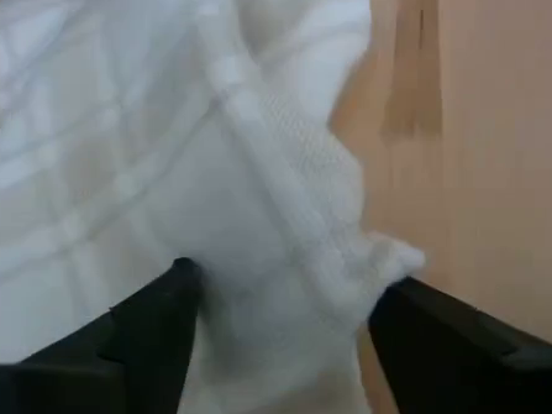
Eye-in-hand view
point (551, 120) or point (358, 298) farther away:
Point (551, 120)
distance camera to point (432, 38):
148 mm
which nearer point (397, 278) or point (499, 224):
Point (397, 278)
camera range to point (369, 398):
116 mm
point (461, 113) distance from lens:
137 mm
